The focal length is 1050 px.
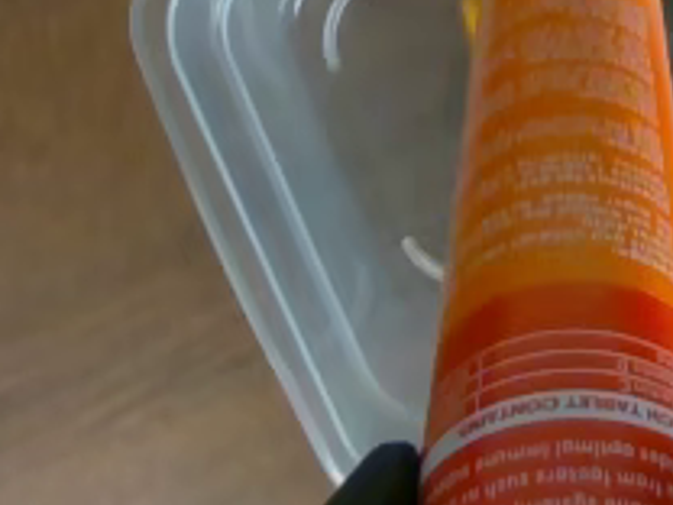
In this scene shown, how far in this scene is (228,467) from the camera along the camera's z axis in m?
0.35

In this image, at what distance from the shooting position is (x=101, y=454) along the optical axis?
355 millimetres

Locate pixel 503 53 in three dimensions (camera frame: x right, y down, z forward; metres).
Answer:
(0.020, -0.024, 0.127)

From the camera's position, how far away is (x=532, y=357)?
0.09 m

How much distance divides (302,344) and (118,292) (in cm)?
12.3

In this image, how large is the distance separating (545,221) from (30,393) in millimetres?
277

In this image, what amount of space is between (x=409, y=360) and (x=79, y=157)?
0.11m

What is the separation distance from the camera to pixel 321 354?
0.785ft

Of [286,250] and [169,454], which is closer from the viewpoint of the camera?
[286,250]

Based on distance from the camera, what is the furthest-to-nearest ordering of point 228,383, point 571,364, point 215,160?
1. point 228,383
2. point 215,160
3. point 571,364

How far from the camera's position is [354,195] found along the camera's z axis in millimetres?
322

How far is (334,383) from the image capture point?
0.785ft

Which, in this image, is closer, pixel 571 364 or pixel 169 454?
pixel 571 364

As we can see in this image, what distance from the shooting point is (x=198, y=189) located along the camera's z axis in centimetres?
22.7

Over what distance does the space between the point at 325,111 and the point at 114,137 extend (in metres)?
0.06

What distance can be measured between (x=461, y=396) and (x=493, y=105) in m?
0.04

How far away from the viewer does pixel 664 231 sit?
4.03 inches

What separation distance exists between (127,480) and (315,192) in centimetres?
10.8

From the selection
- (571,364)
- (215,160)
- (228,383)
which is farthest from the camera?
(228,383)

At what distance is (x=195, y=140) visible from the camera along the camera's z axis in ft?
0.73

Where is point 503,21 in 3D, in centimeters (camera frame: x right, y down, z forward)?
(2.1, -3.0, 13.3)

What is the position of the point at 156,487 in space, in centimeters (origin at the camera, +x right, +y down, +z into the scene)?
(-5.2, 7.1, 35.5)

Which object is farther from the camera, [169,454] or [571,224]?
[169,454]
